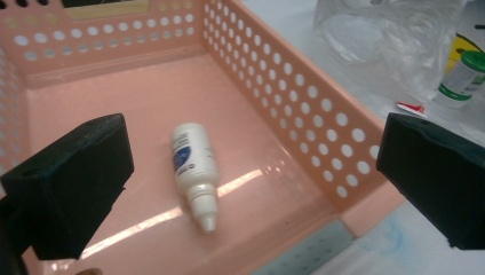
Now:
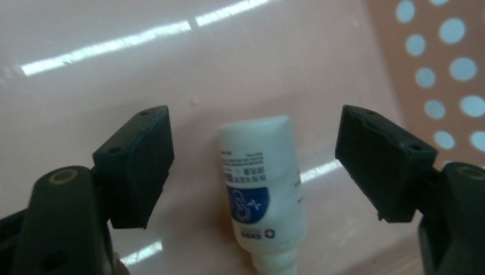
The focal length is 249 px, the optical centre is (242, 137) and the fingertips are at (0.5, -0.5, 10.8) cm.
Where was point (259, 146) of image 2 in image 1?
[185, 131]
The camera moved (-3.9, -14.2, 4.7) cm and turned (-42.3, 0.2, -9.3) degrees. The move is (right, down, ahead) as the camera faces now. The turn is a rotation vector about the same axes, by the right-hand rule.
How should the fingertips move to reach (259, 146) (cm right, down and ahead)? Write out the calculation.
Same point in image 1: (185, 131)
Lens distortion: small
Corrected for the turn = (185, 131) rotated by (42.3, -0.2, 9.3) degrees = (183, -116)
Disparity in y = -116 - 146 = -262 px
Pixels from centre = -116 - 137 = -253 px
Depth = (focal length * move down - pixels from centre * move ahead) / disparity = (249 * (-14.2) - (-253) * 4.7) / (-262) = (-3535.8 - (-1189.1)) / (-262) = -2346.7 / (-262) = 9.0 cm
Right of the camera = (x - centre x) * depth / focal length = (259 - 242) * 9.0 / 249 = 0.6 cm
Down from the camera = (y - centre y) * depth / focal length = (146 - 137) * 9.0 / 249 = 0.3 cm
Offset = (right, down, depth) - fingertips = (0.6, 0.3, 9.0) - (0.5, -0.5, 10.8) = (0.1, 0.8, -1.8) cm
Is that point where the fingertips would close? yes
